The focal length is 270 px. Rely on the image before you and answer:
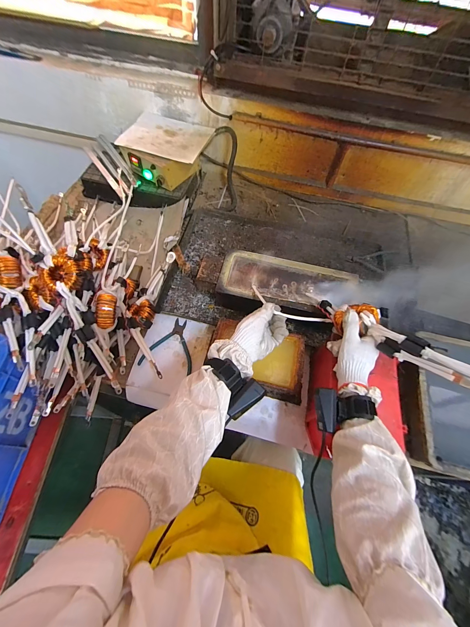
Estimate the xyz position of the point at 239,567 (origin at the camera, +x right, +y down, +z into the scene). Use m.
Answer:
(0.005, 0.307, 0.324)

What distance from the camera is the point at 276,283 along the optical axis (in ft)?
2.152

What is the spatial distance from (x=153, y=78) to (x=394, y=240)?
35.94 inches

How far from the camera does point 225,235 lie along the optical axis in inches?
33.09

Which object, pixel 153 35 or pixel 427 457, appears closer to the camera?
pixel 427 457

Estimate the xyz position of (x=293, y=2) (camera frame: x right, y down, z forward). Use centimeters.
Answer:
(15.6, -82.1, 70.6)

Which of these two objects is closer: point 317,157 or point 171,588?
point 171,588

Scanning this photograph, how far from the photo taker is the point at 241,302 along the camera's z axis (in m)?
0.637

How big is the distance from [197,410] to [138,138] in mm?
858

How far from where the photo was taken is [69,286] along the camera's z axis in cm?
54.4

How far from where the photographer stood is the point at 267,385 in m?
0.554

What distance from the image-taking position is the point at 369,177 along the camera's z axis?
90.5cm

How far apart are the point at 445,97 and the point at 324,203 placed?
38.8 centimetres

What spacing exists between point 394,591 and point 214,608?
0.169 metres

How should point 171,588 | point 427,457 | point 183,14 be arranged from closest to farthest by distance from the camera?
point 171,588
point 427,457
point 183,14

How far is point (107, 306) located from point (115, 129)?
74.7 cm

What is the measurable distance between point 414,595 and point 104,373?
57.6cm

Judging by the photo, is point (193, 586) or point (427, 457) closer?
point (193, 586)

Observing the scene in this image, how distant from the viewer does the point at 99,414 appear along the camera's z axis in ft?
3.508

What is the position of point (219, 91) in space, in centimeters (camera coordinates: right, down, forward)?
(-4.8, -68.5, 82.6)

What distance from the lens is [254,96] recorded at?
80.7 centimetres

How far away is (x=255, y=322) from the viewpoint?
0.483m

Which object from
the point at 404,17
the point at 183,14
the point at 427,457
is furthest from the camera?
the point at 404,17
